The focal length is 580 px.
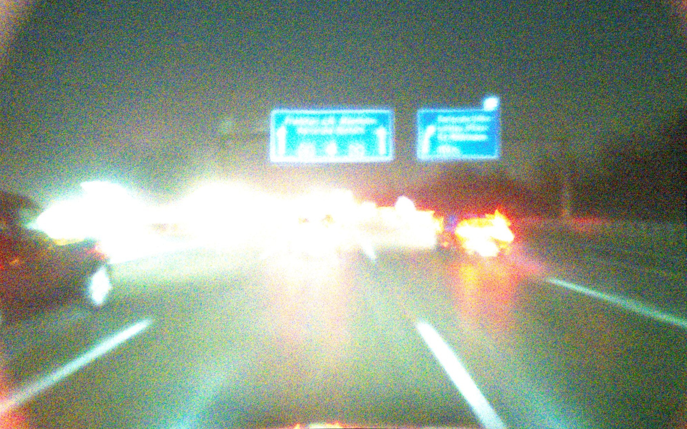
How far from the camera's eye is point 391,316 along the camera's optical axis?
28.0ft

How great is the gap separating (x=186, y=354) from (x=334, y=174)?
38.1m

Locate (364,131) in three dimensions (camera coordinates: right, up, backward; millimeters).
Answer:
(1133, 5782, -43810)

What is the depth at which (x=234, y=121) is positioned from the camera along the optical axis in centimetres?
4317

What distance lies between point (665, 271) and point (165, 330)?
44.6ft

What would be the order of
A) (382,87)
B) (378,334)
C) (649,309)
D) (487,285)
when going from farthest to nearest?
(382,87)
(487,285)
(649,309)
(378,334)

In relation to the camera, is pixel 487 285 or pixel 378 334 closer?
pixel 378 334

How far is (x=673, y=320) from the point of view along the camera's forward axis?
8610 mm

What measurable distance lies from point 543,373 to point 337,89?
1543 inches

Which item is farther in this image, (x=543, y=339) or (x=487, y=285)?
(x=487, y=285)

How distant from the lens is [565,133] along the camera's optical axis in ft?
146

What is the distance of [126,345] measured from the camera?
6672mm

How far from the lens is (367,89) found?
4344cm

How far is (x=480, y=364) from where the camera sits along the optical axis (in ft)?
19.5

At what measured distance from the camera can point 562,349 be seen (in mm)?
6602

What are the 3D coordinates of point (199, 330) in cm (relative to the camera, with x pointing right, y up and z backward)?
(-191, -146, -737)

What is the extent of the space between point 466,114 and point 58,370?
41066 millimetres

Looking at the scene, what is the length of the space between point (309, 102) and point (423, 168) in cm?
985

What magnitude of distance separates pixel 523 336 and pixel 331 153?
37148mm

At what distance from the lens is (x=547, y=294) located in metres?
11.2

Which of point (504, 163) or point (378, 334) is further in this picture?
point (504, 163)

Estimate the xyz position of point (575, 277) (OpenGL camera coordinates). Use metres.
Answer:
(5.40, -1.52, -13.80)

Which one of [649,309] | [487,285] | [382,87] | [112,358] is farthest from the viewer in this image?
[382,87]
